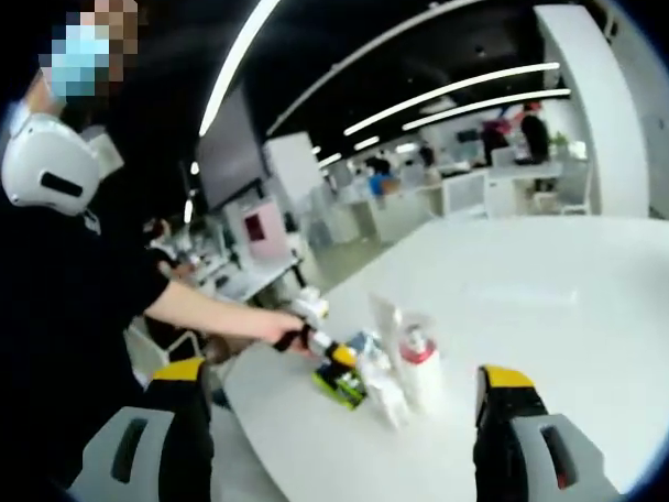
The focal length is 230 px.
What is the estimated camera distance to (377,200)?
9.640ft

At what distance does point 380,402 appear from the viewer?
0.254 meters

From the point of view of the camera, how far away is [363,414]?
0.305 m

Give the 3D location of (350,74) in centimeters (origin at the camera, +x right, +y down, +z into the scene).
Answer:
(21.6, -276.5, 287.6)

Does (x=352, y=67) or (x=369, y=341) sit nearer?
(x=369, y=341)

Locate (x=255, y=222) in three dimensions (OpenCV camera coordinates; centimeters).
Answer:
(-32.6, -11.7, 92.6)

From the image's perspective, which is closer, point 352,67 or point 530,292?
point 530,292

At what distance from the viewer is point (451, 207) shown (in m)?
1.663

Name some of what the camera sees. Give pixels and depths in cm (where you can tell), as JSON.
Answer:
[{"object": "white table", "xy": [550, 314]}, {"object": "clear holder", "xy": [396, 312]}, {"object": "red-capped bottle", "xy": [418, 364], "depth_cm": 23.7}]

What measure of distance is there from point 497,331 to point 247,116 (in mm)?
833

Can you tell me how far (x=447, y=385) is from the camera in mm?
294

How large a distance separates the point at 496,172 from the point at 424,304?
2496mm

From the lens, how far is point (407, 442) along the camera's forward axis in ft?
0.752

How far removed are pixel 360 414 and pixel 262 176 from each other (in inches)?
24.89

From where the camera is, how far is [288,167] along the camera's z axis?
4490 millimetres

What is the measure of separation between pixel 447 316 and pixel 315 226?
12.652ft

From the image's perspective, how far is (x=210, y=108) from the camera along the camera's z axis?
1974mm

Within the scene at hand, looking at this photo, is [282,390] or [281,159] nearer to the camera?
[282,390]
